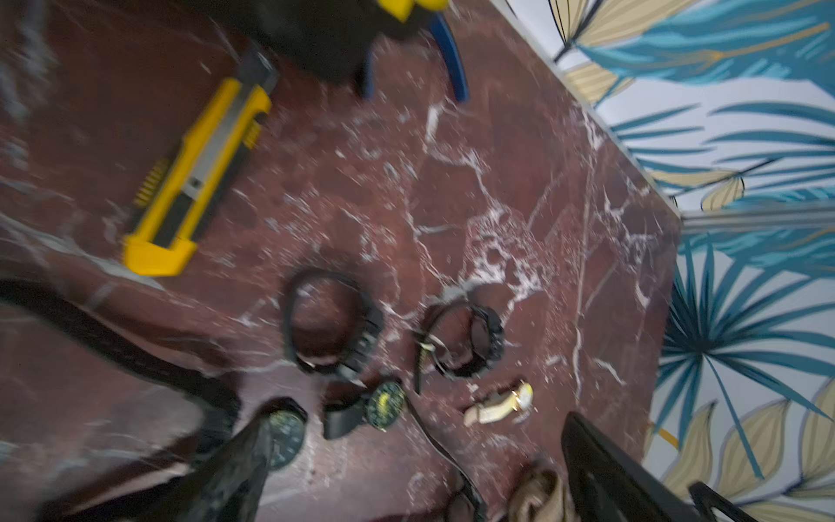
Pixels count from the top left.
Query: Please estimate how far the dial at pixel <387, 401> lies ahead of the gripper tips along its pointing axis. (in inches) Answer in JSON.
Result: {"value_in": 4.7}
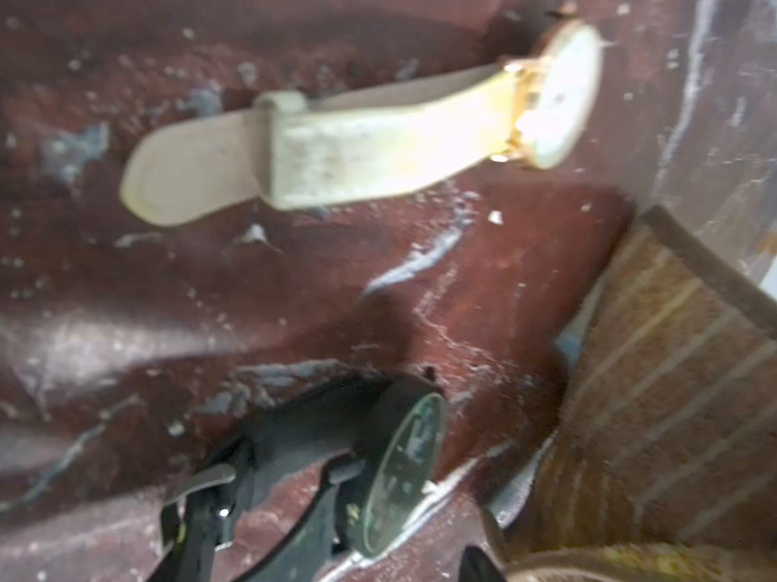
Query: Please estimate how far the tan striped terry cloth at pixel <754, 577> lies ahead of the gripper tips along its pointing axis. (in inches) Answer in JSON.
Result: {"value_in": 0.8}
